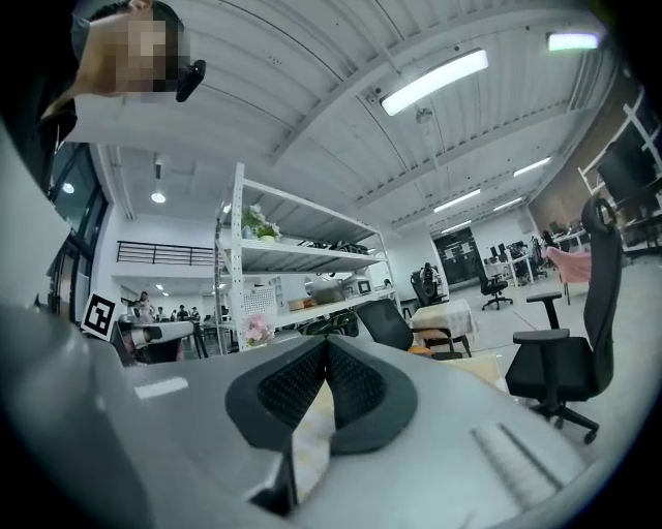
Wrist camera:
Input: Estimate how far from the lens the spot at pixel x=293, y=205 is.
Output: The spot at pixel x=293, y=205 sits 1.24 m from the camera.
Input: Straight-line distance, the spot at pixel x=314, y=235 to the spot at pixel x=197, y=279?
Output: A straight line from the spot at pixel x=314, y=235 to the spot at pixel x=197, y=279 would be 5.71 m long.
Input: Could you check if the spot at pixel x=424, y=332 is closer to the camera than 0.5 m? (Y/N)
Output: N
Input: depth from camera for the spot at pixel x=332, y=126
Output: The spot at pixel x=332, y=126 appears at a camera distance of 1.54 m.
